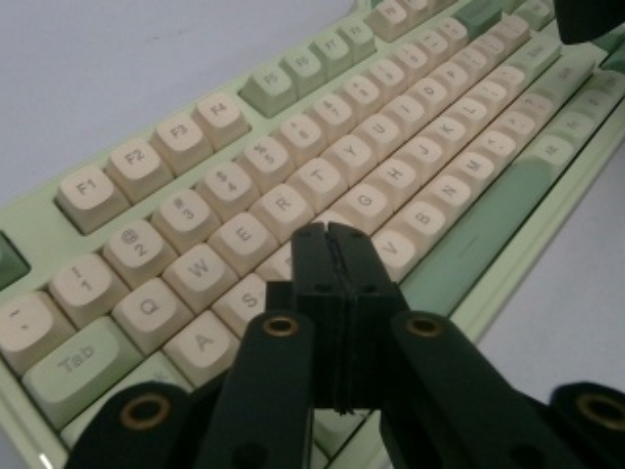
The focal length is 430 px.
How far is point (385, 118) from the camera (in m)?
0.178
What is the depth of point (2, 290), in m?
0.127
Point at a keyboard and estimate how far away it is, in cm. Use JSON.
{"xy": [428, 127], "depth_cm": 18.1}
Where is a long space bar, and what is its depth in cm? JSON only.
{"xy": [438, 284], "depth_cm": 14.1}
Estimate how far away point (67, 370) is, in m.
0.114
